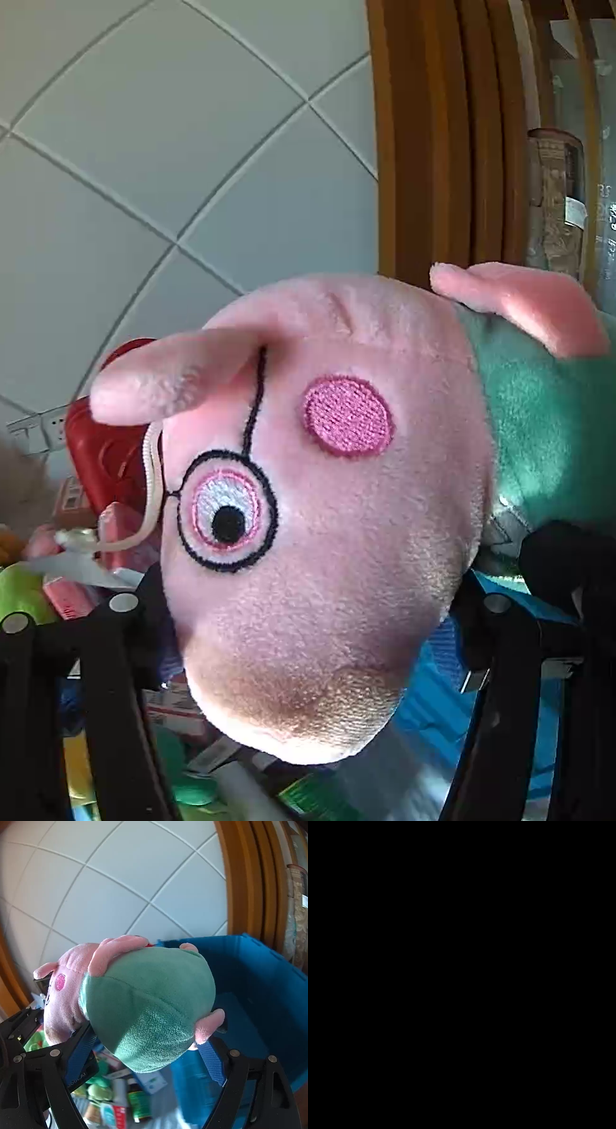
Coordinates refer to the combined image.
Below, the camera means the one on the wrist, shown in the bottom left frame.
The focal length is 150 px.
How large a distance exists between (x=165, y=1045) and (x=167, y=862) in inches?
32.04

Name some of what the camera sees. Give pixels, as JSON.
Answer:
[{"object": "big blue plastic crate", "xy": [278, 998]}]

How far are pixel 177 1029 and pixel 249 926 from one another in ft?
2.814

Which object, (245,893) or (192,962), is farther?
(245,893)

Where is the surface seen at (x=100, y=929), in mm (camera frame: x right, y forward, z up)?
(-295, 753, 255)

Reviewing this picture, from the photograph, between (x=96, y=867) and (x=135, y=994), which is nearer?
(x=135, y=994)

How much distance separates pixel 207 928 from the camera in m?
0.805

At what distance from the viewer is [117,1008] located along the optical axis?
0.084m

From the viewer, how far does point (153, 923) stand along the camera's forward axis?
766mm

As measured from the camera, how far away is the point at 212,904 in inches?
28.62

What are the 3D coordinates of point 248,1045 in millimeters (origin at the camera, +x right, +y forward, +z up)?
(351, 411, -249)

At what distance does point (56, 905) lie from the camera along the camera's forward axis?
634 millimetres

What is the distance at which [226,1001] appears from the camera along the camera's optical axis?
24.48 inches

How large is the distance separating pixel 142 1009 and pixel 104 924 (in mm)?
770

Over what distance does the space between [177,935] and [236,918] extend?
0.359 m

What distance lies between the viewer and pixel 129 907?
70.9 cm

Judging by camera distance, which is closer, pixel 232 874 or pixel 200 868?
pixel 232 874

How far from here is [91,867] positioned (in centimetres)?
56.3
